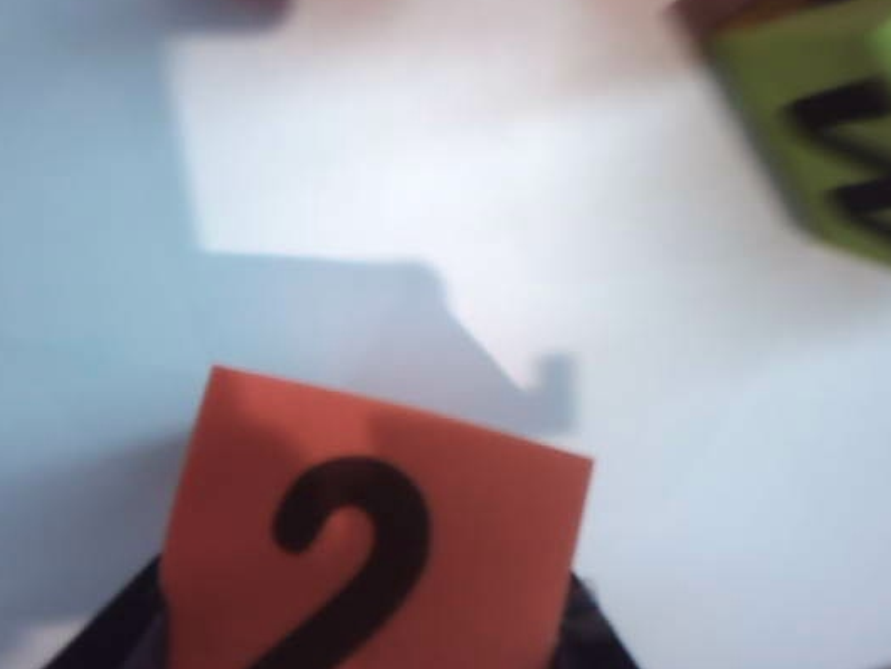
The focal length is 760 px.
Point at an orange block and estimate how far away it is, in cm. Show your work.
Position in the image: (355, 535)
Edge pixels: (171, 515), (565, 596)
Span in the image = √((565 - 171)² + (596 - 515)²) = 402 px
Physical span ≈ 4.7 cm
Depth = focal length · physical span / span in the image = 760 · 4.7 / 402 = 8.9 cm
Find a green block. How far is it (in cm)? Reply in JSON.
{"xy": [841, 68], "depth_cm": 11.7}
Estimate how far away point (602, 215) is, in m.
0.16
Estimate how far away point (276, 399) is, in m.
0.10
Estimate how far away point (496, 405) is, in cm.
16.2
